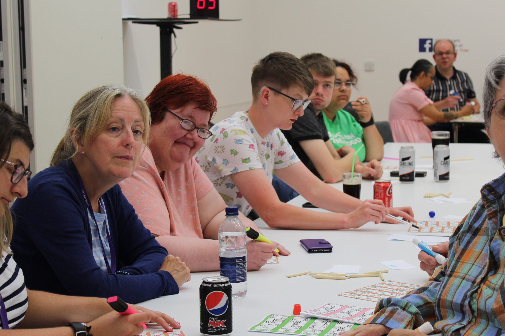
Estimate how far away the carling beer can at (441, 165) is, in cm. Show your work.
Edge pixels: (441, 144), (441, 181)
True span ≈ 20.9 cm
Span in pixels = 181 - 144 = 37 px
Focal length ≈ 570 px
Distance from the camera = focal length × true span / span in pixels = 570 × 20.9 / 37 = 322.0 cm
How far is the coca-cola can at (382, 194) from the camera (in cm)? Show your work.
Edge pixels: (385, 179), (385, 207)
True span ≈ 12.0 cm
Span in pixels = 207 - 179 = 28 px
Distance from the camera = focal length × true span / span in pixels = 570 × 12.0 / 28 = 244.3 cm
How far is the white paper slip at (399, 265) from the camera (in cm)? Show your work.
Edge pixels: (378, 262), (415, 267)
True span ≈ 11.8 cm
Span in pixels = √((415 - 378)² + (267 - 262)²) = 37 px
Distance from the camera = focal length × true span / span in pixels = 570 × 11.8 / 37 = 181.8 cm
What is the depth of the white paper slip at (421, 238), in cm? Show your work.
Edge pixels: (388, 237), (448, 240)
True span ≈ 22.2 cm
Span in pixels = √((448 - 388)² + (240 - 237)²) = 60 px
Distance from the camera = focal length × true span / span in pixels = 570 × 22.2 / 60 = 210.9 cm
